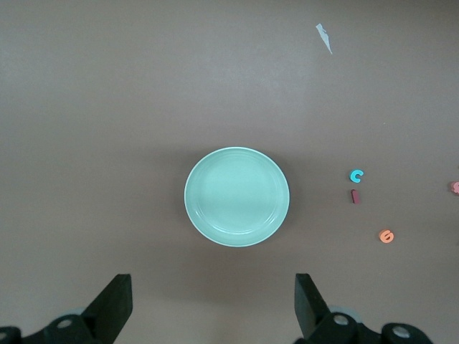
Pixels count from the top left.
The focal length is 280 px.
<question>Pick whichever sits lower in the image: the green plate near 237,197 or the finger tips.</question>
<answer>the finger tips</answer>
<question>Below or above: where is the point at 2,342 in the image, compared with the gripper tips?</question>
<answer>below</answer>
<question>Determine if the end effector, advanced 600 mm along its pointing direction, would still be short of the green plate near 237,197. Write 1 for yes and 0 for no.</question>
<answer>0</answer>
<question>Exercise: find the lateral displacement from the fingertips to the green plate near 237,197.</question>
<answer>0.020 m right</answer>
